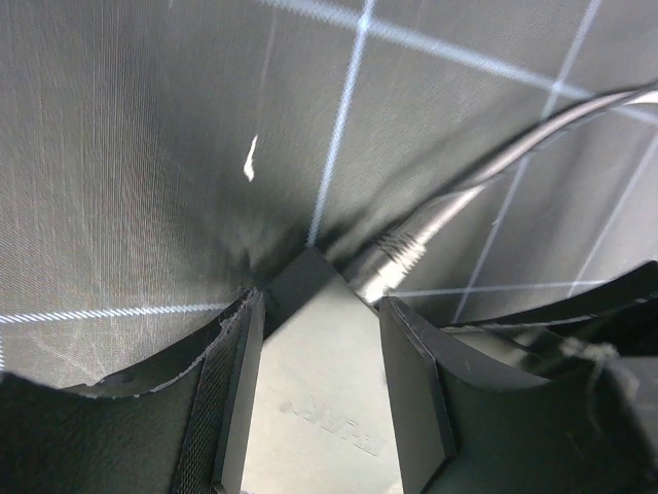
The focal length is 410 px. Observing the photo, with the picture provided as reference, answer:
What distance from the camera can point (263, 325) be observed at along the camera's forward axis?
151 mm

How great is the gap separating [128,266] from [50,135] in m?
0.05

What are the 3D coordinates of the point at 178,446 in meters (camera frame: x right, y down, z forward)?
(-0.024, 0.032, 0.065)

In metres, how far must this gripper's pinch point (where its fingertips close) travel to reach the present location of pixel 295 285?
0.01

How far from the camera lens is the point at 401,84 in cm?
14.9

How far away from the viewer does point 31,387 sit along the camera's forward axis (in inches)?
1.48

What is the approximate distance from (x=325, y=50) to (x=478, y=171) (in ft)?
0.31

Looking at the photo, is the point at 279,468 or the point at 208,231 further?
the point at 279,468

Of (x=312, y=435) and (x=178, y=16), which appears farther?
(x=312, y=435)

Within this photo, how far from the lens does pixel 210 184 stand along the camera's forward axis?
0.14 metres

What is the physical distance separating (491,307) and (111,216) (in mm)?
209

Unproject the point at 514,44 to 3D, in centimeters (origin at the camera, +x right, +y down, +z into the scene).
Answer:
(7.4, -8.2, 16.1)

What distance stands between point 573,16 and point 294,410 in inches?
7.91

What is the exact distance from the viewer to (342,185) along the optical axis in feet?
0.52

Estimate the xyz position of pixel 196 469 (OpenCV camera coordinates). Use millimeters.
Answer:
(-25, 41, 74)

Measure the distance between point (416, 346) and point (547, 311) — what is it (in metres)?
0.14

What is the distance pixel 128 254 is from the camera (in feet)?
0.45

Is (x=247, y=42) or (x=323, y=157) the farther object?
(x=323, y=157)

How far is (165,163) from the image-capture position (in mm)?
127

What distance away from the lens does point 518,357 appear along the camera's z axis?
20.8 cm

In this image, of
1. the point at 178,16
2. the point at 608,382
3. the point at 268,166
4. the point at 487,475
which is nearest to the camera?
the point at 608,382

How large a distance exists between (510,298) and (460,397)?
208mm

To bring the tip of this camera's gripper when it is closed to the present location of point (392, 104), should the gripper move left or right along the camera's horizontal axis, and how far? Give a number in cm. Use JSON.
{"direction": "right", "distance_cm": 2.7}

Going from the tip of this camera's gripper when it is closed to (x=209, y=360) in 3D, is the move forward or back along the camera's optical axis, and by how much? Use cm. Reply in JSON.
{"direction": "back", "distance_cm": 6.5}

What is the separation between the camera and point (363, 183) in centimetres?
16.3

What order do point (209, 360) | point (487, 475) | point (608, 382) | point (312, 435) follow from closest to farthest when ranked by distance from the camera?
point (608, 382), point (487, 475), point (209, 360), point (312, 435)

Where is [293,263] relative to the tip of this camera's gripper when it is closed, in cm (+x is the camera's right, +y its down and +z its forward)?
(-1.1, -1.2, 1.5)
